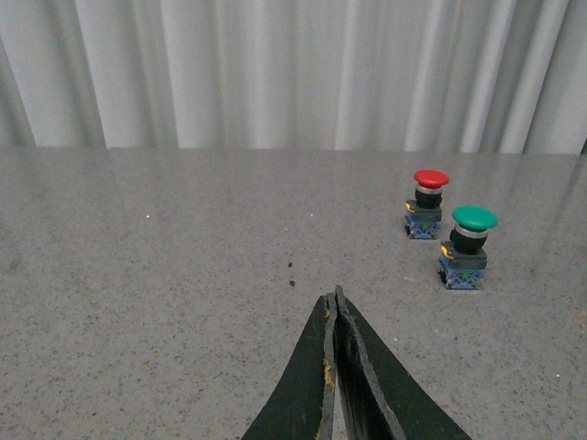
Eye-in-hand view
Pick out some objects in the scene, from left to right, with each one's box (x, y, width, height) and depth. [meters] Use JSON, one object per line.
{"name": "red button", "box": [414, 170, 35, 20], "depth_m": 0.400}
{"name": "green button", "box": [452, 205, 46, 27], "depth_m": 0.321}

